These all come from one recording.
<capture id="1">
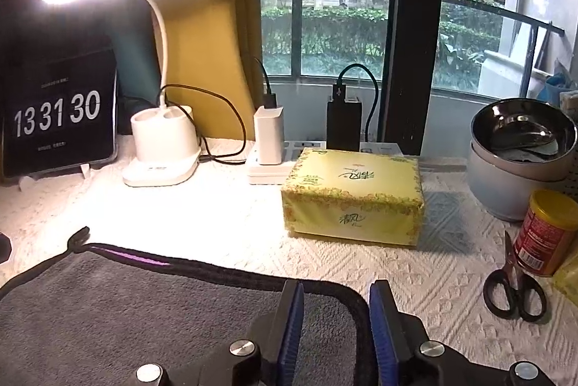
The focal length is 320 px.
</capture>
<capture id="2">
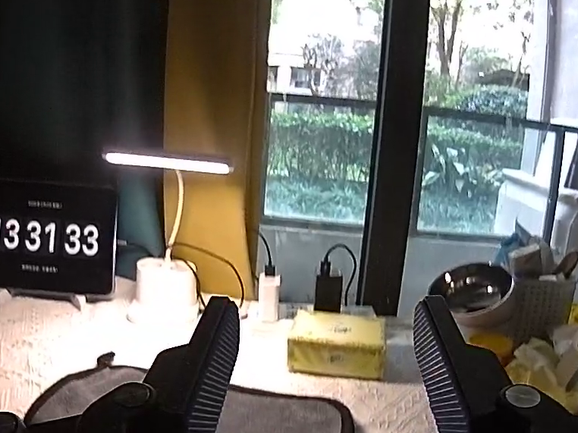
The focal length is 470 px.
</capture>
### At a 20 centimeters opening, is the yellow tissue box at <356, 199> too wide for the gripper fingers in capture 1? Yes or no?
No.

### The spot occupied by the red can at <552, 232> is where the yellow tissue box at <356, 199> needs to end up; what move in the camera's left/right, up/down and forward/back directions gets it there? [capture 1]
16.6 centimeters to the right; 2.8 centimeters down; 3.6 centimeters back.

